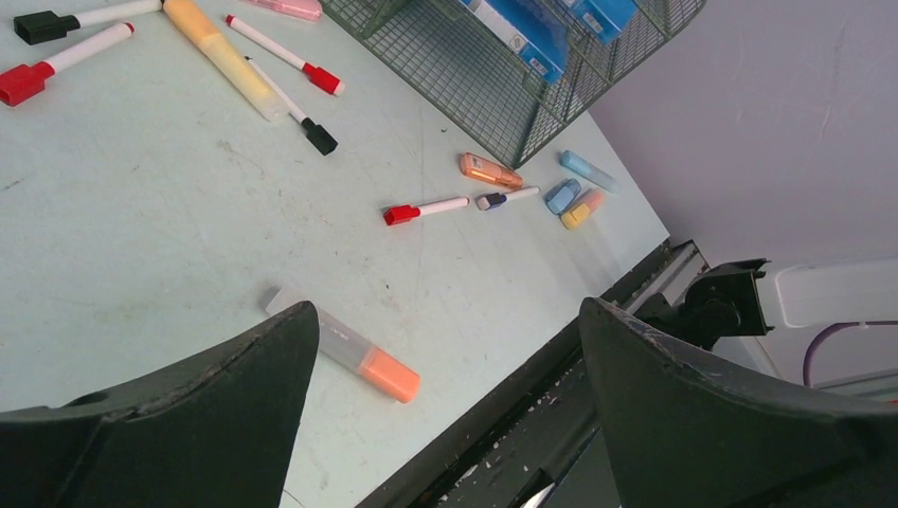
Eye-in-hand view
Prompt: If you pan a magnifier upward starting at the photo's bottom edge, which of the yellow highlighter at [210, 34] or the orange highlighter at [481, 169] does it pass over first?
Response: the orange highlighter

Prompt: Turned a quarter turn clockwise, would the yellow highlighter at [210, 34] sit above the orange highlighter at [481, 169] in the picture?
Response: yes

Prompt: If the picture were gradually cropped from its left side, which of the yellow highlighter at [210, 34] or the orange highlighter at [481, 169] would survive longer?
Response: the orange highlighter

